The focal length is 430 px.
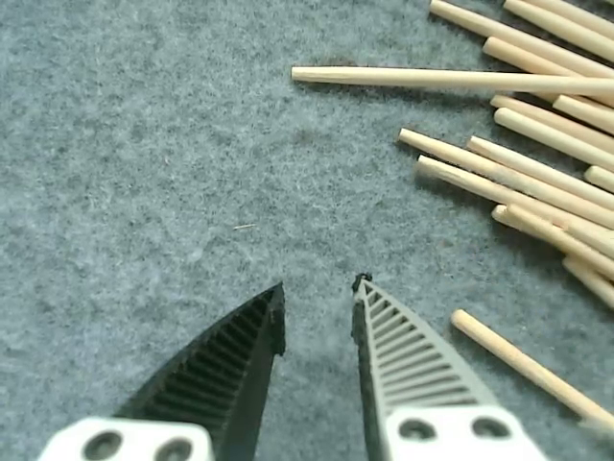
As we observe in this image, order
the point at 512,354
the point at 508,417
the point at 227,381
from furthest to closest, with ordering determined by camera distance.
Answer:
the point at 512,354 > the point at 227,381 > the point at 508,417

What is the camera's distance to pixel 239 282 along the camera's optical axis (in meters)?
0.14

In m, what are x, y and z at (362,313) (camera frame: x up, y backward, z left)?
(-0.020, -0.105, -0.013)

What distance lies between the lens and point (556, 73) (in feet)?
0.48

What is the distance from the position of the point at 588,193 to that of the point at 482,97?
46 millimetres

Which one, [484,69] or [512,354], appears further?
[484,69]

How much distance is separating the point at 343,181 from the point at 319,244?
0.075ft

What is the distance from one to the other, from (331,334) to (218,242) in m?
0.05

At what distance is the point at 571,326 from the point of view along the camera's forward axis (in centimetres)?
13.6

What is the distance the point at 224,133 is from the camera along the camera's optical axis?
6.00 inches

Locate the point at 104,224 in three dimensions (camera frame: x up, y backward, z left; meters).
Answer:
(0.002, -0.149, 0.070)

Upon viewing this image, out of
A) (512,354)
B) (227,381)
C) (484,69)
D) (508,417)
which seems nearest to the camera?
(508,417)

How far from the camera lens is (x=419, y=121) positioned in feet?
0.49

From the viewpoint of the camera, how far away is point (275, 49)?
15.7cm

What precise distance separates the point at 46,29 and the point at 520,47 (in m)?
0.17

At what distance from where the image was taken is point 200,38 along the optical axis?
15.9cm

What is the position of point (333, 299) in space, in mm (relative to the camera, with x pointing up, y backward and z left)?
(-22, -141, -9)

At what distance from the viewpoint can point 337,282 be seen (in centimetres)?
14.2

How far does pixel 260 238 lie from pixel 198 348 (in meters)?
0.05

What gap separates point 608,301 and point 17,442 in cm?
19.4

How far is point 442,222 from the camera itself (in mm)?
143

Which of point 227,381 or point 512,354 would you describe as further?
point 512,354

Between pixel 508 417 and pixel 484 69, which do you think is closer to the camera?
pixel 508 417
